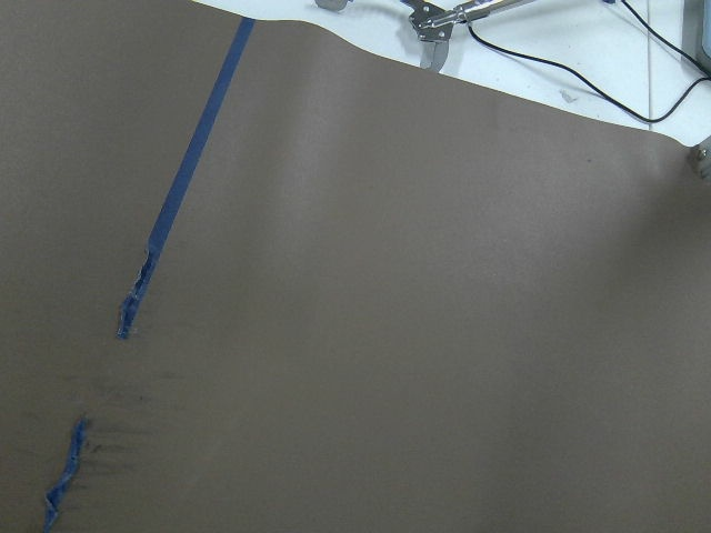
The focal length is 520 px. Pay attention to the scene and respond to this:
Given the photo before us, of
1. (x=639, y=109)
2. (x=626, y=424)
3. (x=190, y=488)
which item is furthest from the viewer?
(x=639, y=109)

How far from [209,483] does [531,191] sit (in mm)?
288

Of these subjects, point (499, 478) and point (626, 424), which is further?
point (626, 424)

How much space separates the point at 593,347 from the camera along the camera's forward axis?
342 mm

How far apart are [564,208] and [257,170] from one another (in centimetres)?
22.2

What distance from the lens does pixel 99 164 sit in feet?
1.092

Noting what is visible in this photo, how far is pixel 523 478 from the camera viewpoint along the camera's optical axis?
0.304 meters

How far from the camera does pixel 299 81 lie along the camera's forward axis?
38.1 centimetres

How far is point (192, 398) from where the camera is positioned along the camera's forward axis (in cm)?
29.1

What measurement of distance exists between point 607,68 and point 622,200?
0.275m

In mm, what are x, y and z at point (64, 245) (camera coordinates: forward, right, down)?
(311, -175, -14)

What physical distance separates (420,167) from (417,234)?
5.4 centimetres

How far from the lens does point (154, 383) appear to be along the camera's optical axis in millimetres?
291

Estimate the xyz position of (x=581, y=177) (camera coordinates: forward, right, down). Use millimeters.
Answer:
(390, 170, -70)

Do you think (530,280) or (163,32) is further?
(163,32)

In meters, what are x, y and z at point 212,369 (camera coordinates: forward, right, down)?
(0.298, -0.083, 0.058)

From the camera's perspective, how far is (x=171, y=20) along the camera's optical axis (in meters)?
0.383

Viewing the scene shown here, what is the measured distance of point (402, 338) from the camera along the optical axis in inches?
12.74

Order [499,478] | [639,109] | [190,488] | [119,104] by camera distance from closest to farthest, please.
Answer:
[190,488] → [499,478] → [119,104] → [639,109]

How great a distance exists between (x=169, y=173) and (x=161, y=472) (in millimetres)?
183

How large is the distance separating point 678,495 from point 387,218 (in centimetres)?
25.0

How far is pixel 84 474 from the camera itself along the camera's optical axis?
10.60 inches
